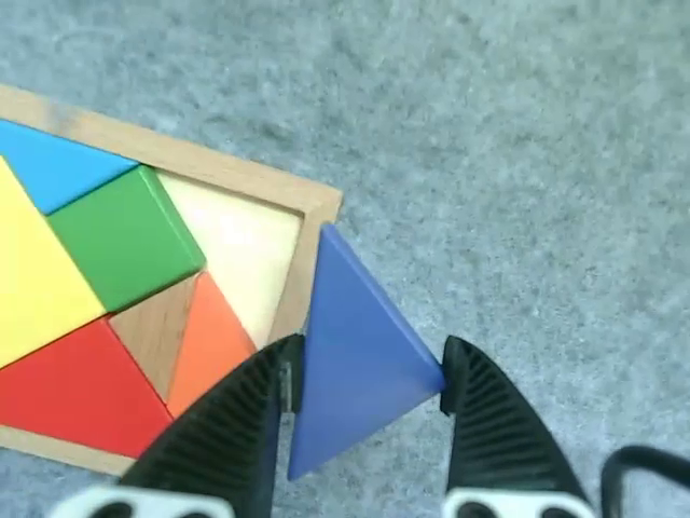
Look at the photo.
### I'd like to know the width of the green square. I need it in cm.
Roughly 3.6 centimeters.

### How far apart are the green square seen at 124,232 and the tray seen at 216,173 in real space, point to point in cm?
Roughly 3.4 centimeters.

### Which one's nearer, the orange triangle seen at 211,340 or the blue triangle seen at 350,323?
The blue triangle.

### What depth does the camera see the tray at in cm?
Roughly 15.0 centimeters.

